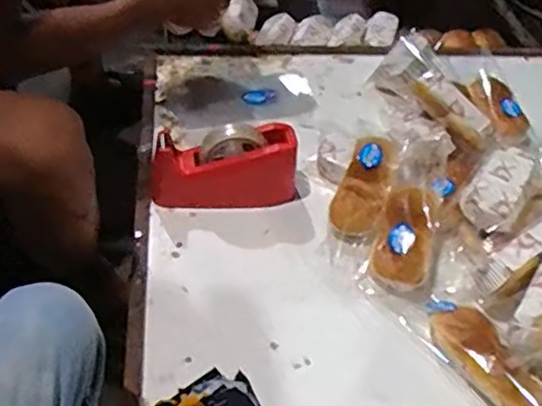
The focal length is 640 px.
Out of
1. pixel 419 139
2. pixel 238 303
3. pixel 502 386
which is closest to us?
pixel 502 386

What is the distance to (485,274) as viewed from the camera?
0.775 metres

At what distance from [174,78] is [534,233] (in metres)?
0.629

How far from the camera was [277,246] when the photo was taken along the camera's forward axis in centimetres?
86.6

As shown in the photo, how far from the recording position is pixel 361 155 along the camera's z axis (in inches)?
34.41

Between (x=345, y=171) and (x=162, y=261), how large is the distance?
0.939ft

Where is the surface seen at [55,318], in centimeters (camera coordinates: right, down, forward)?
(-17.6, 9.4, 51.5)

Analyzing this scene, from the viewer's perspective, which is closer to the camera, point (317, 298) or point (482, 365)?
point (482, 365)

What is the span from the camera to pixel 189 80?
1111 mm

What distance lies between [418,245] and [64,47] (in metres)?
0.526

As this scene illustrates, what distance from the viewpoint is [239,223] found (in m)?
0.887

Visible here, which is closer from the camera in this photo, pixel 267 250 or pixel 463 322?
pixel 463 322

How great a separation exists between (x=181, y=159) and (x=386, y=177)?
11.13 inches

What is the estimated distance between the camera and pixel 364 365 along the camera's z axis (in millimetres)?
761

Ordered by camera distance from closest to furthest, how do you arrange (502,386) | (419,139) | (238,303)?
(502,386) → (238,303) → (419,139)

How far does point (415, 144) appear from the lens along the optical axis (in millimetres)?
935

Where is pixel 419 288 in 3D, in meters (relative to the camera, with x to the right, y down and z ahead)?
(0.182, 0.104, 0.813)

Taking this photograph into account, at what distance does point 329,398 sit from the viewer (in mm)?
731

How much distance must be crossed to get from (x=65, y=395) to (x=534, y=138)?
2.649ft

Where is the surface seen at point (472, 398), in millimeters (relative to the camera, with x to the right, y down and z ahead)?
(218, 214, 734)

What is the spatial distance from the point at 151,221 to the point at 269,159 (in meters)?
0.183

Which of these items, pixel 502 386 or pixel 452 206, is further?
pixel 452 206

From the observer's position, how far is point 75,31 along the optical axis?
32.20 inches
